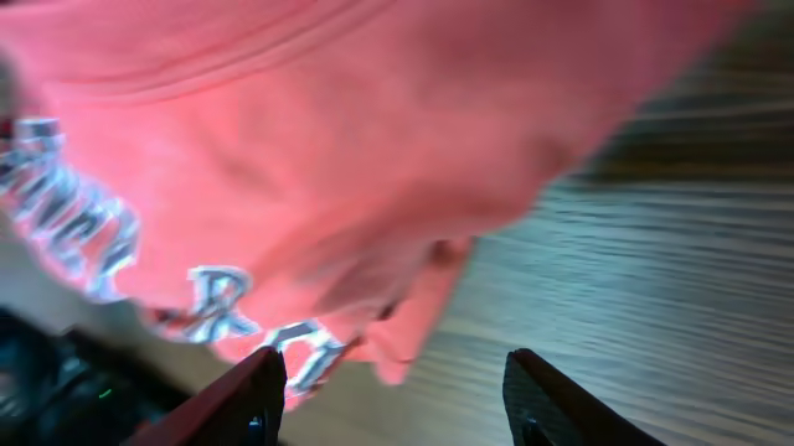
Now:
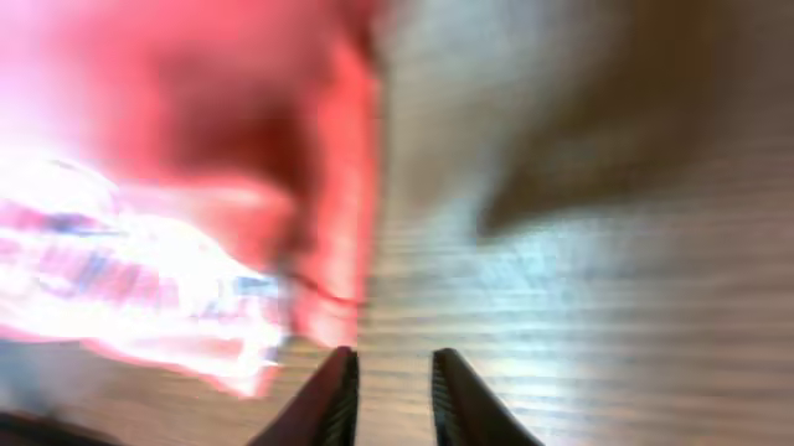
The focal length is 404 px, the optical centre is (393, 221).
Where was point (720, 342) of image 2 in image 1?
out of view
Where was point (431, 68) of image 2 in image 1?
[644, 236]
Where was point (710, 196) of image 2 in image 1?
out of view
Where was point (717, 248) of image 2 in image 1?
out of view
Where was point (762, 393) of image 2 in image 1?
out of view
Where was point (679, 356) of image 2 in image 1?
out of view
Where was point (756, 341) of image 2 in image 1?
out of view
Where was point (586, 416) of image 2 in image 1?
out of view
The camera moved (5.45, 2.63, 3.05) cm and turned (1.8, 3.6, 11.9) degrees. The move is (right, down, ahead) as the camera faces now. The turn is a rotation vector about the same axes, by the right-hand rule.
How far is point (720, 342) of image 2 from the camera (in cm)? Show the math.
In image 1: out of view, so can't triangulate
Estimated depth: about 9.8 cm
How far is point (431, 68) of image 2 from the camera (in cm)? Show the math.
In image 1: (644, 236)
Lens distortion: small
Without the rotation = (644, 236) rotated by (-1.8, -3.6, -11.9) degrees = (609, 200)
Shift in x = 609 - 431 = 178 px
Pixels from centre = 609 - 393 = 216 px
Depth = (focal length * move right - pixels from centre * move ahead) / shift = (404 * 5.45 - 216 * 3.05) / 178 = (2201.8 - 658.8) / 178 = 1543 / 178 = 8.7 cm
